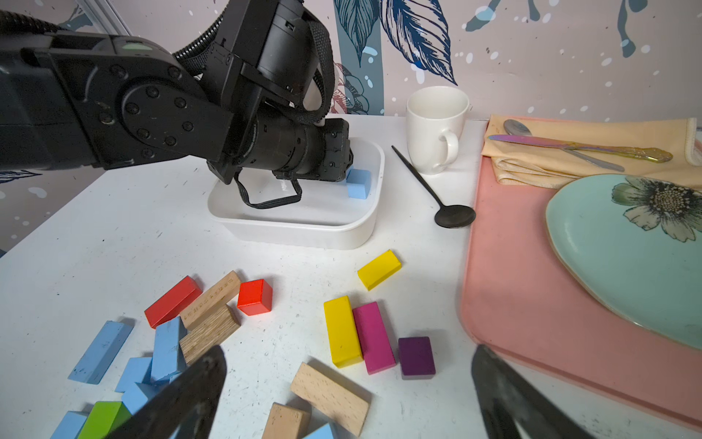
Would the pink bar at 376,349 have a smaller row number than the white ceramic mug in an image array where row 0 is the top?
no
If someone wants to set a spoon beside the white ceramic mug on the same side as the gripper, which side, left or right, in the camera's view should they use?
left
